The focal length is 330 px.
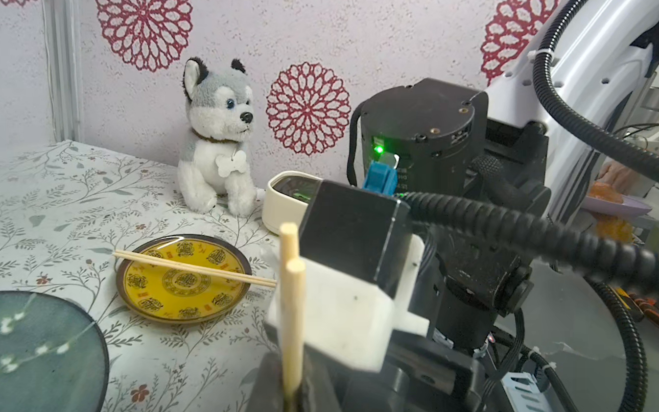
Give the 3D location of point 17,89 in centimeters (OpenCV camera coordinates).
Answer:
(-60.3, -21.1, 56.9)

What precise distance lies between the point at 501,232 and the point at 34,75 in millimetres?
856

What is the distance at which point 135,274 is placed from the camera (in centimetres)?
36.7

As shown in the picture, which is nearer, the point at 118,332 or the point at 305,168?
the point at 118,332

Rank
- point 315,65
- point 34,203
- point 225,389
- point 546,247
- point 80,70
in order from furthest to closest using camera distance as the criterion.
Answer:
point 80,70 → point 315,65 → point 34,203 → point 225,389 → point 546,247

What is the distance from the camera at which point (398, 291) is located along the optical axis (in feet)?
0.357

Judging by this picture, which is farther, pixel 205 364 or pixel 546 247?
pixel 205 364

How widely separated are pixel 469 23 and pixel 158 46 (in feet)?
1.945

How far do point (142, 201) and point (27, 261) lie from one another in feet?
0.613

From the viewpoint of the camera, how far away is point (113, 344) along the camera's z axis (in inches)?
11.63

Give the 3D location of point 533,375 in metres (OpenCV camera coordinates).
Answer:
(0.224, 0.175, 0.403)

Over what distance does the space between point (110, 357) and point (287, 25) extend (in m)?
0.552

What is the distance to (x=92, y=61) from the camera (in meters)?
0.654

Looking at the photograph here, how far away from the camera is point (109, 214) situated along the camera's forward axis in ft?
1.519

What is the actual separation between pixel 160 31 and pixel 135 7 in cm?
6.5

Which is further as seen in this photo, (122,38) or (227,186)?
(122,38)

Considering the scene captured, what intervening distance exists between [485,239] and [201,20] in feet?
2.251

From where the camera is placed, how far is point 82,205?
468 millimetres

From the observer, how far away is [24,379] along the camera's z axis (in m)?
0.232

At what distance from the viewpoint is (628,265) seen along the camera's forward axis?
0.250ft

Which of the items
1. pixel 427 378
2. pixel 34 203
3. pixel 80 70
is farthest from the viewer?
pixel 80 70

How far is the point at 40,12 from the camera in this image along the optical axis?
0.576m

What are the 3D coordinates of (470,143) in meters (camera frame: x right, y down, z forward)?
(0.066, -0.029, 0.162)
